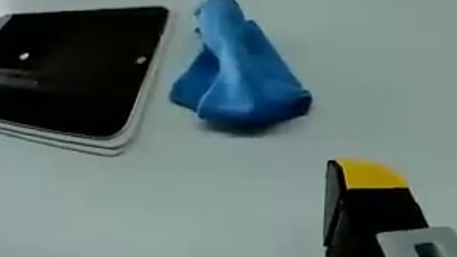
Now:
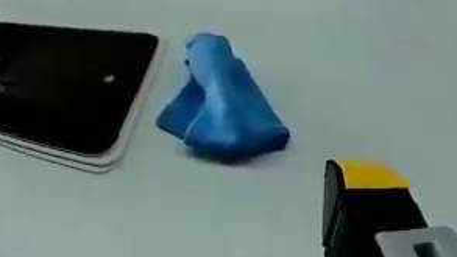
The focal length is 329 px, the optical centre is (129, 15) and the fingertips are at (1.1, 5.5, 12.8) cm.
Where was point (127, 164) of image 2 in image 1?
[141, 143]
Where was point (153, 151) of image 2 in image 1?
[168, 128]
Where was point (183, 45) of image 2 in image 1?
[192, 14]
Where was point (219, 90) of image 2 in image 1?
[232, 57]
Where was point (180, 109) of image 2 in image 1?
[193, 81]
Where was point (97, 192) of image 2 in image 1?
[109, 175]
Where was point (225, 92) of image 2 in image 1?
[238, 59]
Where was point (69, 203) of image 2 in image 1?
[83, 190]
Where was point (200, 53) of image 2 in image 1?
[209, 20]
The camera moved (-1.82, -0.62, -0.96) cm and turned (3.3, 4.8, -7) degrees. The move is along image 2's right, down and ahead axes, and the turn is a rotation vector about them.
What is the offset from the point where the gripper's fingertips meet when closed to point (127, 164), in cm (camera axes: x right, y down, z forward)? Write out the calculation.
Match in image 1: (141, 143)
Lens distortion: noticeable, but triangulation still works here
Without the rotation = (141, 143) rotated by (-3.3, -4.8, 7) degrees = (96, 164)
Parallax in x = 96 - 127 = -31 px
Pixels from centre = 96 - 129 = -33 px
Depth = (focal length * move right - pixels from centre * move ahead) / parallax = (329 * (-1.82) - (-33) * (-0.96)) / (-31) = (-598.78 - 31.68) / (-31) = -630.46 / (-31) = 20.3 cm
Right of the camera: about -0.1 cm
Down from the camera: about 9.9 cm
Offset = (right, down, depth) - fingertips = (-0.1, 9.9, 20.3) - (1.1, 5.5, 12.8) = (-1.2, 4.4, 7.5) cm
Would the fingertips close on that exact spot? no
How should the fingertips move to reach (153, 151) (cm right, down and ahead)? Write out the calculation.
Match in image 1: (168, 128)
Lens distortion: small
Without the rotation = (168, 128) rotated by (-3.3, -4.8, 7) degrees = (125, 151)
Parallax in x = 125 - 153 = -28 px
Pixels from centre = 125 - 129 = -4 px
Depth = (focal length * move right - pixels from centre * move ahead) / parallax = (329 * (-1.82) - (-4) * (-0.96)) / (-28) = (-598.78 - 3.84) / (-28) = -602.62 / (-28) = 21.5 cm
Right of the camera: about 1.7 cm
Down from the camera: about 9.5 cm
Offset = (right, down, depth) - fingertips = (1.7, 9.5, 21.5) - (1.1, 5.5, 12.8) = (0.6, 4.0, 8.7) cm
Would the fingertips close on that exact spot? no
